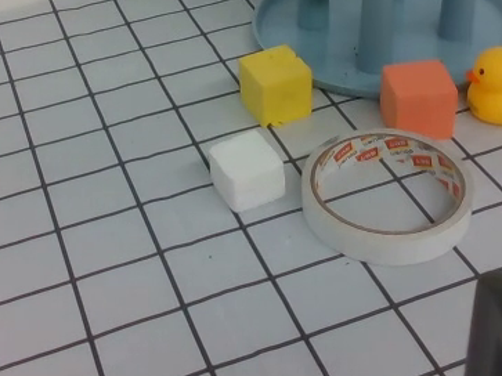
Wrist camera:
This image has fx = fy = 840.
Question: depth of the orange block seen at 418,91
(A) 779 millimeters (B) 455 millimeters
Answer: B

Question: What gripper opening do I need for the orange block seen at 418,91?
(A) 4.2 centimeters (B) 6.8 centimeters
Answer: A

